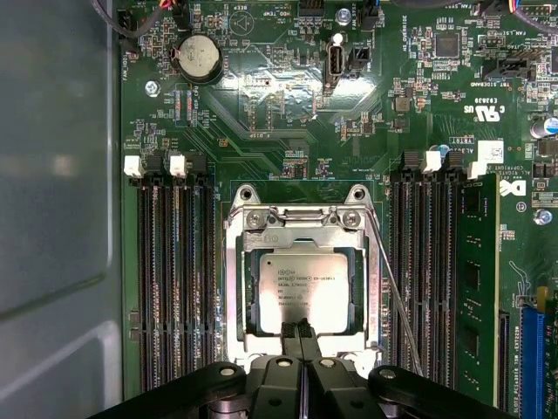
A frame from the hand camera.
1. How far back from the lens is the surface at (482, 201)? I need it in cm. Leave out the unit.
14.8
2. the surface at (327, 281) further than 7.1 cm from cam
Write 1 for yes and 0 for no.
1
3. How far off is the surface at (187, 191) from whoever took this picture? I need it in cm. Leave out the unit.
16.7
